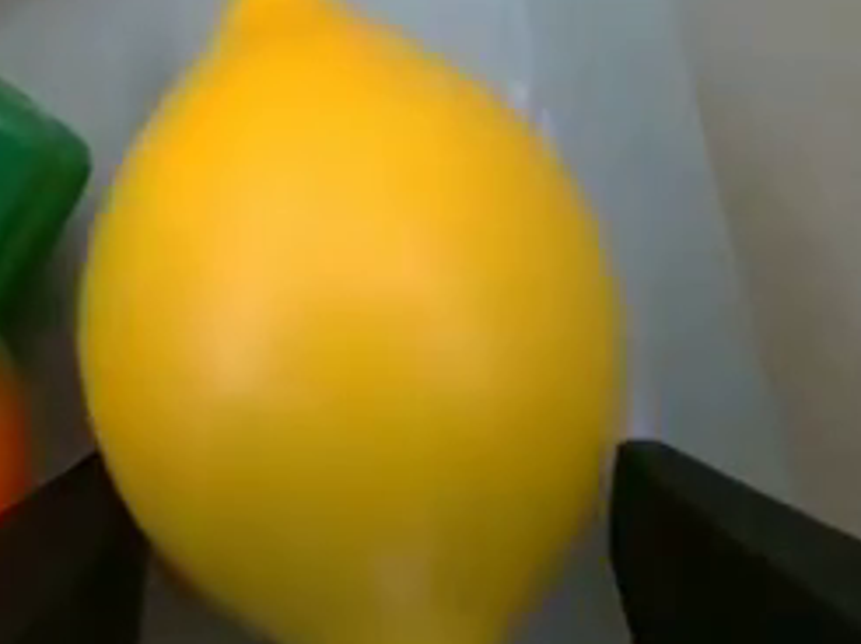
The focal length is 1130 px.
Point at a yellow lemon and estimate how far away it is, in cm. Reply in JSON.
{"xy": [351, 302], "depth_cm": 7.5}
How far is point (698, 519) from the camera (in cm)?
8.7
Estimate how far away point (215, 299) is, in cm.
7.7
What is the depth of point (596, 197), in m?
0.115
